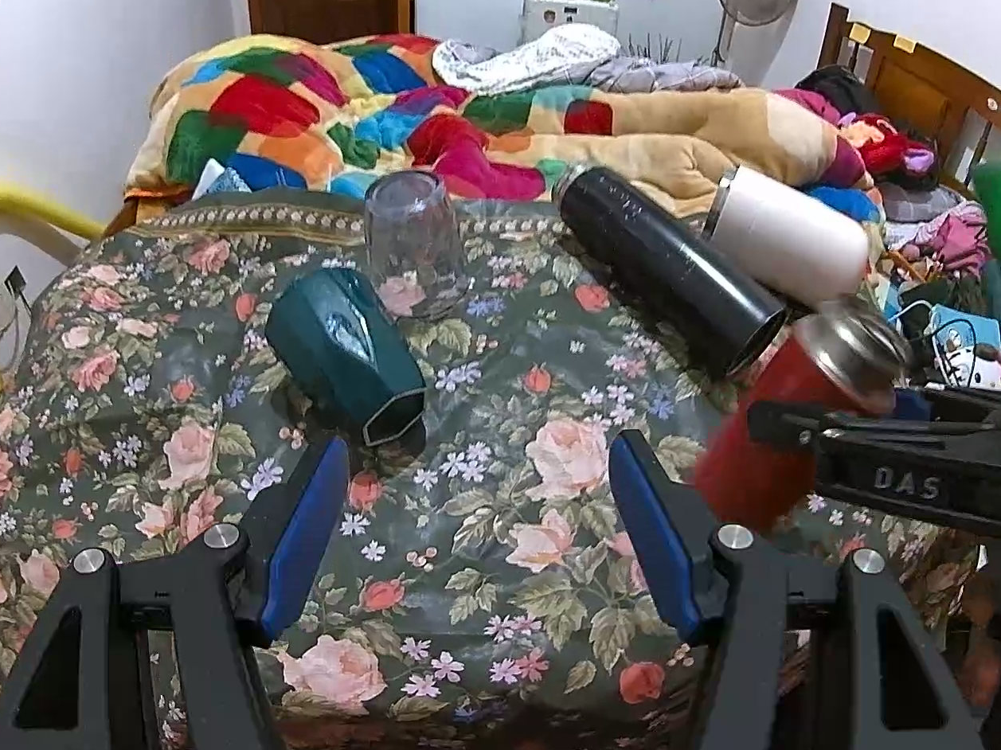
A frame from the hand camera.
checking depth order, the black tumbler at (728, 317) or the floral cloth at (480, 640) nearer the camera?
floral cloth
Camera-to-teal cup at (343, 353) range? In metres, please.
0.24
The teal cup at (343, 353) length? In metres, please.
0.10
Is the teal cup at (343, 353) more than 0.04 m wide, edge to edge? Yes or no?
Yes.
